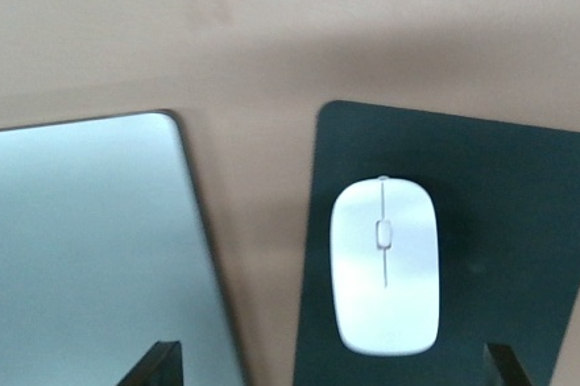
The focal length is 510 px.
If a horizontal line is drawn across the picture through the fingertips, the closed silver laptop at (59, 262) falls above it.
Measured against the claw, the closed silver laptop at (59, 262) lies left.
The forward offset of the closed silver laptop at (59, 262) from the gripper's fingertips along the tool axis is 12.9 cm.
